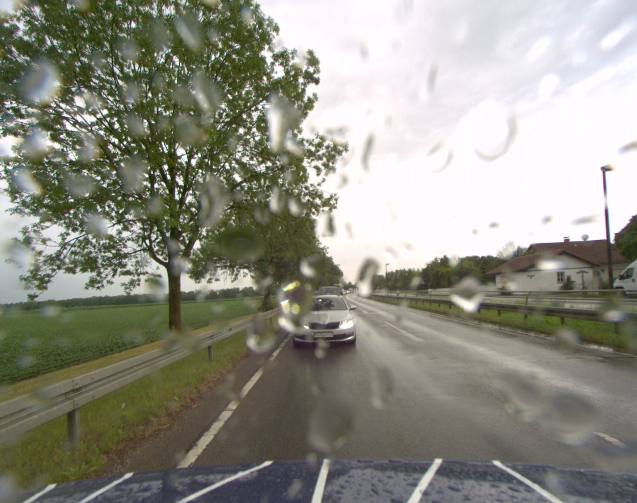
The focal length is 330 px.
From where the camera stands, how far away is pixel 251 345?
9.76 meters

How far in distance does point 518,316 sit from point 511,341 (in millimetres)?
2422

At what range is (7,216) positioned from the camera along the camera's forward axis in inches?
308

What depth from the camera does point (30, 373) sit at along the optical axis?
1295 centimetres

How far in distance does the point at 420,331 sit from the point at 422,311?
12.1 meters

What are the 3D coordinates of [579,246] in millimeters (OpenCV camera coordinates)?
(37926, -588, 47072)

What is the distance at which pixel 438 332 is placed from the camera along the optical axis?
1143cm

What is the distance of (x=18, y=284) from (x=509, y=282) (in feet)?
141

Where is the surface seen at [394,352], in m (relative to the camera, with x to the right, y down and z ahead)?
(2.00, 2.61, 8.20)

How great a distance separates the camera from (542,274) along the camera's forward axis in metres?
34.8

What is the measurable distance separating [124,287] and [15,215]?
896 cm

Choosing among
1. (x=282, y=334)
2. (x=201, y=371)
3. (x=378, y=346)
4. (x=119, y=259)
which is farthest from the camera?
(x=119, y=259)

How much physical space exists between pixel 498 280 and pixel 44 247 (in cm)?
4408

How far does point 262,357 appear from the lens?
8.24 m

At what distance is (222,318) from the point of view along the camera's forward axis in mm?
36285

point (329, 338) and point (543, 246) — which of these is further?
point (543, 246)

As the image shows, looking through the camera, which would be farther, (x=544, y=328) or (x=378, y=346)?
(x=544, y=328)

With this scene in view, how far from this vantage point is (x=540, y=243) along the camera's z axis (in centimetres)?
4858

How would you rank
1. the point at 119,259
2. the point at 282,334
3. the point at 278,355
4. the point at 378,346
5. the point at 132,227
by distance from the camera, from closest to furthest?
the point at 278,355
the point at 378,346
the point at 282,334
the point at 132,227
the point at 119,259

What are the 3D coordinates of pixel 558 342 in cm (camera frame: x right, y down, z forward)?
(709, 268, 924)

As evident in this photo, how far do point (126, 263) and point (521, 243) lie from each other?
155 feet

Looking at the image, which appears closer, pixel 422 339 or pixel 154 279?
pixel 422 339

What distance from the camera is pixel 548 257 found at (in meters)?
34.6
